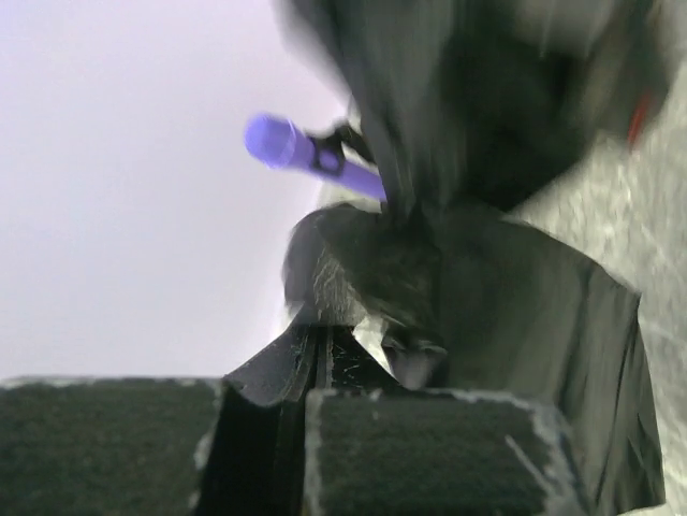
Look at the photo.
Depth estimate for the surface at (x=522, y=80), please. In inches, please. 3
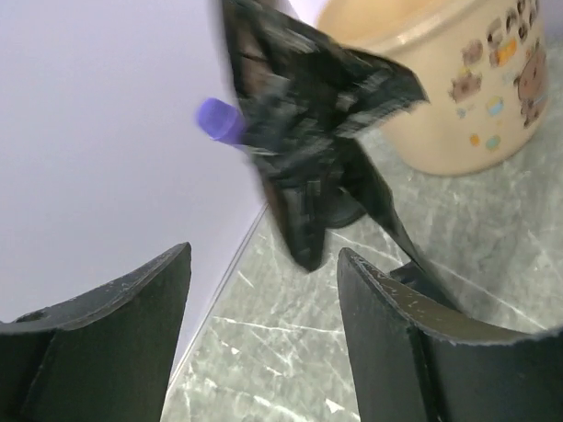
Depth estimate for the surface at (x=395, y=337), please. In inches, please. 3
